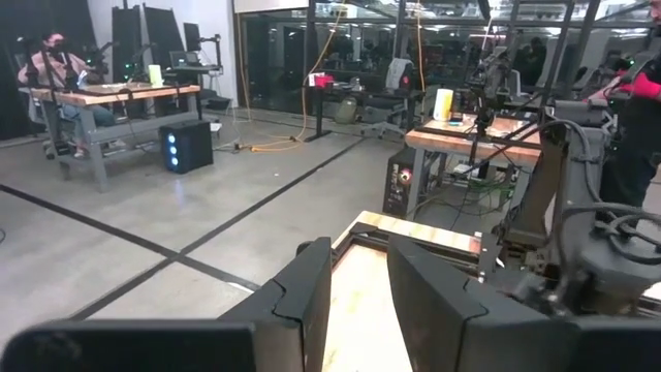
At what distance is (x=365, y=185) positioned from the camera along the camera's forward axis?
11.240ft

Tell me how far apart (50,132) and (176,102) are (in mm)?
1134

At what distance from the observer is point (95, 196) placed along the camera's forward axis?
2928 mm

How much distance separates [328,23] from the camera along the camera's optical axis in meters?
4.741

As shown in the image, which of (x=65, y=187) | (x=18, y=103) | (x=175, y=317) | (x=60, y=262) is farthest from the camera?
(x=18, y=103)

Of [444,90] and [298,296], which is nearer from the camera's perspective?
[298,296]

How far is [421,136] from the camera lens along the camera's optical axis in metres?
1.929

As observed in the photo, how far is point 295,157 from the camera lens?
4.096m

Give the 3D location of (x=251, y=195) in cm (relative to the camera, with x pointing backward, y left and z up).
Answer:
(-309.0, 74.7, -5.9)

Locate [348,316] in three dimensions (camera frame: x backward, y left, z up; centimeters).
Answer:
(-62.7, -3.0, -23.9)

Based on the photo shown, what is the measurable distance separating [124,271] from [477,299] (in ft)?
7.952

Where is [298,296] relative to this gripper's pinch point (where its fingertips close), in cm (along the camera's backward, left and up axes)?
(4.4, 1.7, -0.2)

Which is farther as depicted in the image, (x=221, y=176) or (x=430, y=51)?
(x=430, y=51)

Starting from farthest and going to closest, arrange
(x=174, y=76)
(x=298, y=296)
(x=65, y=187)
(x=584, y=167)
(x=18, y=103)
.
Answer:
1. (x=18, y=103)
2. (x=174, y=76)
3. (x=65, y=187)
4. (x=584, y=167)
5. (x=298, y=296)

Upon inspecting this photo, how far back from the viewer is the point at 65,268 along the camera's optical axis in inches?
80.48

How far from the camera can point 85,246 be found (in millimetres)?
2255

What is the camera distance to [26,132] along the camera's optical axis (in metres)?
4.205

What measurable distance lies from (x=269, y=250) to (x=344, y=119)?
3.229 meters

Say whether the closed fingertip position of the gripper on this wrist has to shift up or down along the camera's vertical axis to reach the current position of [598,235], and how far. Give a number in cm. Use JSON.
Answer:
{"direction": "down", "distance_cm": 2.8}

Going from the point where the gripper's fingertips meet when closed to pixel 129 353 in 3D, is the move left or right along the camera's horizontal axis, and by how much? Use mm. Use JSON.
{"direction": "left", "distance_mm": 32}

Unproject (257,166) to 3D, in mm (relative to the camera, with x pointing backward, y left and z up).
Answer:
(-3760, 840, 252)

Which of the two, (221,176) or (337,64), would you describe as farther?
(337,64)

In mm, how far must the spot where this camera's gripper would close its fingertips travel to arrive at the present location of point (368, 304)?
593

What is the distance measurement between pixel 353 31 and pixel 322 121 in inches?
54.46

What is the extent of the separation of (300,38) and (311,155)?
1984 mm

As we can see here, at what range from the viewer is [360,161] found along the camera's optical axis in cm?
404.5

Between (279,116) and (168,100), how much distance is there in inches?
84.93
